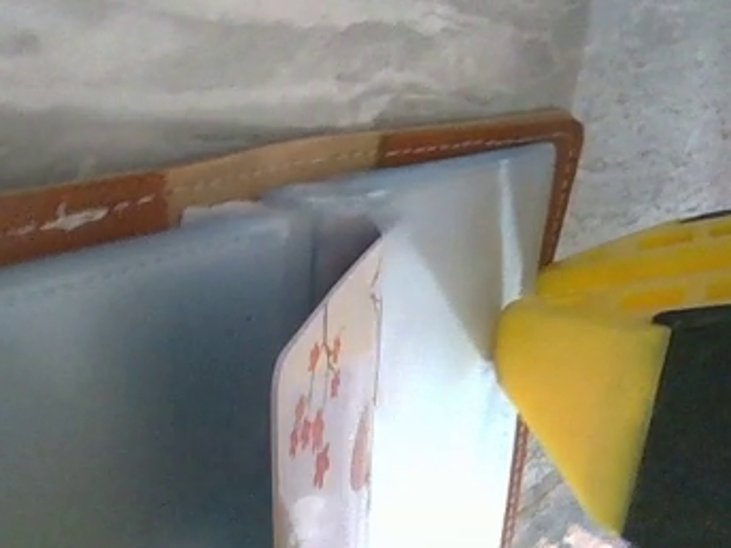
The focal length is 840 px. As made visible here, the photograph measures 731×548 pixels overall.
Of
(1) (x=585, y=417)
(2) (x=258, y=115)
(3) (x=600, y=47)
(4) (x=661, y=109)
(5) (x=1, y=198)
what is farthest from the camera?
(4) (x=661, y=109)

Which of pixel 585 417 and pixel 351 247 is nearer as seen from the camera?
pixel 351 247

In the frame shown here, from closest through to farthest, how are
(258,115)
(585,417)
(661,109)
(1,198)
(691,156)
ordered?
(1,198) < (258,115) < (585,417) < (661,109) < (691,156)

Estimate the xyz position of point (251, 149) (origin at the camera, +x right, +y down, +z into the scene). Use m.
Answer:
(-0.015, -0.016, 0.106)

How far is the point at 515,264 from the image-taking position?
0.507ft

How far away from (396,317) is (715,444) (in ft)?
0.157

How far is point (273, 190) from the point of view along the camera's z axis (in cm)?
10.8

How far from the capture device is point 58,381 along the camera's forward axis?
0.272 ft

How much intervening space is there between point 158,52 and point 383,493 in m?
0.081

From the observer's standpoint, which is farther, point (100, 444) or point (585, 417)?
point (585, 417)

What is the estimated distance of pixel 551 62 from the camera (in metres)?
0.155

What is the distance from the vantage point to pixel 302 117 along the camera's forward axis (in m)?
0.112

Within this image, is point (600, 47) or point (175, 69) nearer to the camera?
point (175, 69)

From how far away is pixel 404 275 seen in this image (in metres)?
0.126

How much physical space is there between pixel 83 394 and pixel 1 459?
0.011 metres

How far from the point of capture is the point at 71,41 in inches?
3.27

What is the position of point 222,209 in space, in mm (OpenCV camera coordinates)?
(-18, -8, 101)

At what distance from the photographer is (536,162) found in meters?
0.150

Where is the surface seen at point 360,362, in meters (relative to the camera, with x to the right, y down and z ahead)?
(-0.001, 0.012, 0.112)

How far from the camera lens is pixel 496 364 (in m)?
0.156

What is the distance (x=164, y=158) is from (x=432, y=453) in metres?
0.076

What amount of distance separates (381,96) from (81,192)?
0.171 ft
